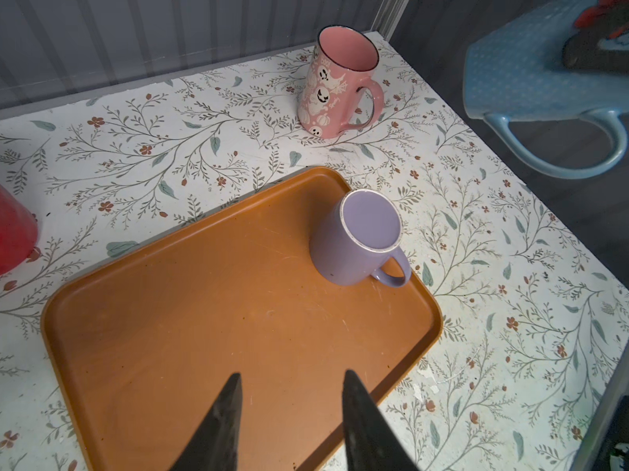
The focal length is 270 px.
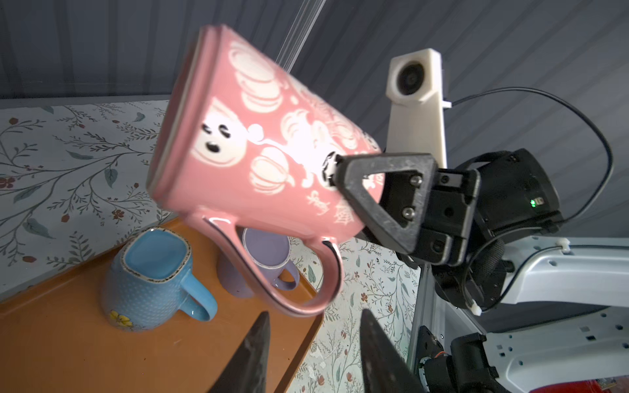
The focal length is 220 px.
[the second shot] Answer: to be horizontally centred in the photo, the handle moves right.
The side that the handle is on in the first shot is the right.
